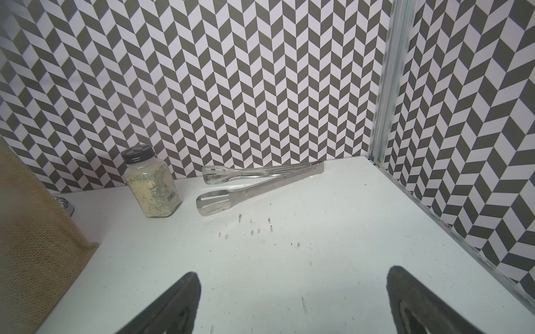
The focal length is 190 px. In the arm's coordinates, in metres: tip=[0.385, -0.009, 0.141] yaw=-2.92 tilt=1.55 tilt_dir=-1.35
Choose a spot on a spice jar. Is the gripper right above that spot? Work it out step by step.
Spice jar: at (151, 184)
Where the gripper would land: below the picture
Error right in the picture ≈ -0.218 m
Error up in the picture ≈ 0.210 m
Picture right, in the arm's axes = (cos(yaw), sin(yaw)) = (cos(-2.92), sin(-2.92)) = (-0.976, -0.220)
Picture up, in the arm's axes = (-sin(yaw), cos(yaw)) = (0.220, -0.976)
Move = error right * picture right + error up * picture up = -0.218 * (-0.976, -0.220) + 0.210 * (0.220, -0.976) = (0.259, -0.157) m
New position = tip + move = (0.385, -0.009) + (0.259, -0.157) = (0.644, -0.166) m
Distance to move = sqrt(0.259^2 + (-0.157)^2) = 0.303 m
Lined up (within 0.02 m)? 0.303 >= 0.02, so no
